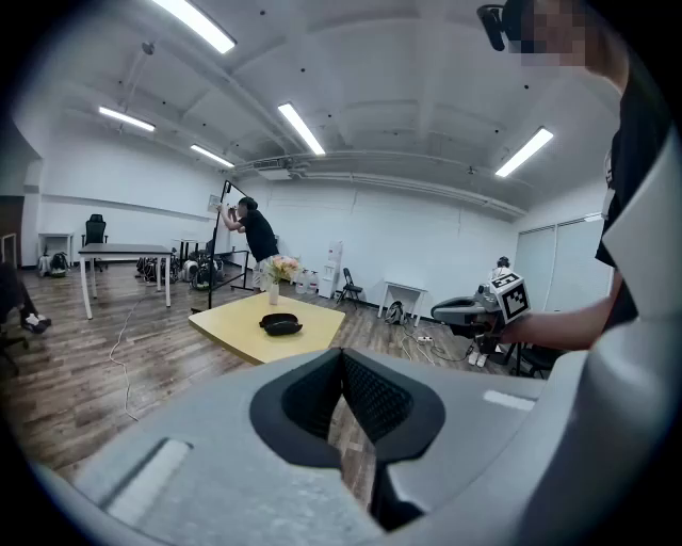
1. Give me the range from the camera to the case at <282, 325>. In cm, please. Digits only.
65.2
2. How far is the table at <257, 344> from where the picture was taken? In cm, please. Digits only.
54.7
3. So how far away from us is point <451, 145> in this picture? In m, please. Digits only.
2.510
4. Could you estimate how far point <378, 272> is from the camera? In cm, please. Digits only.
376.1
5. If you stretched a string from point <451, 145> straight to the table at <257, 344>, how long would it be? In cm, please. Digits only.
445.1
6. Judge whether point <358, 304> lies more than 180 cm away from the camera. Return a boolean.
true
